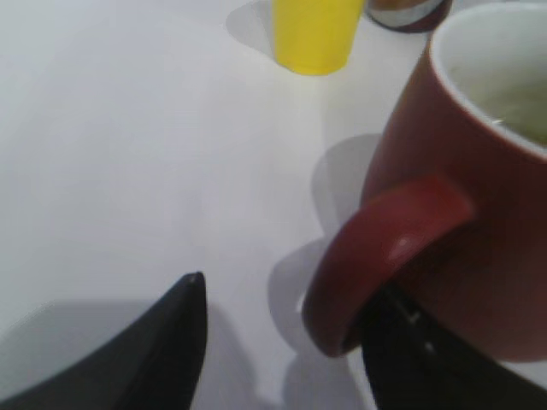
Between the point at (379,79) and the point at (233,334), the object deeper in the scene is the point at (379,79).
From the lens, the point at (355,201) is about 18.5 centimetres away.
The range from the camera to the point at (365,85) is 24.4 centimetres.
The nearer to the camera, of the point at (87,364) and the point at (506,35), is the point at (87,364).
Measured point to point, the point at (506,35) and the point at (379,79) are 10.6 centimetres apart.
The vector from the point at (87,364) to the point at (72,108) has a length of 18.3 centimetres.
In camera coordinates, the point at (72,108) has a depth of 22.4 centimetres.
